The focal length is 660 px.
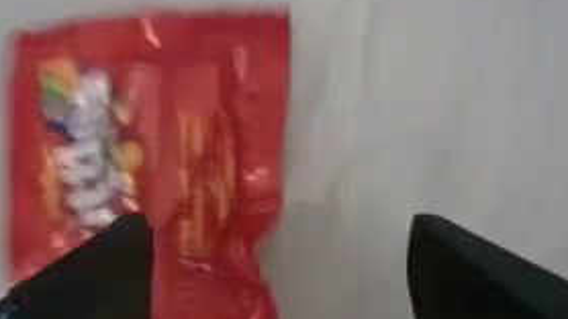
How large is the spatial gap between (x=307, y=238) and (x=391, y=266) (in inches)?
0.81

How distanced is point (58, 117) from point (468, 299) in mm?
112

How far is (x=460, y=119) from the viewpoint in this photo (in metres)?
0.166

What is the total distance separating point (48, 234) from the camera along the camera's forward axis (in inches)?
6.10

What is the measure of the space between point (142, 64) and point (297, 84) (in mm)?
40

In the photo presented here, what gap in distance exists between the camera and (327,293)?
0.161 meters

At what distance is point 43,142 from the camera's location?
0.158 meters

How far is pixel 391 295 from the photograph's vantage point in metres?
0.160

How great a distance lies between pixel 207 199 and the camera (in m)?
0.159

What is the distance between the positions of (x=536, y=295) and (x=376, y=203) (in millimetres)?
85

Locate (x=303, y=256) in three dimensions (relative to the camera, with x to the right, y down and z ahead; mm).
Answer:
(4, 23, 162)

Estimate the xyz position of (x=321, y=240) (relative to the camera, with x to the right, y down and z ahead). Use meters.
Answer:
(0.008, 0.019, 0.163)

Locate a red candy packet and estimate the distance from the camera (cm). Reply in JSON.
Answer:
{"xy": [150, 174], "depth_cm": 15.8}

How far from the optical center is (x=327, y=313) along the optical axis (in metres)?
0.160

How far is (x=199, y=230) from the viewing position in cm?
15.9
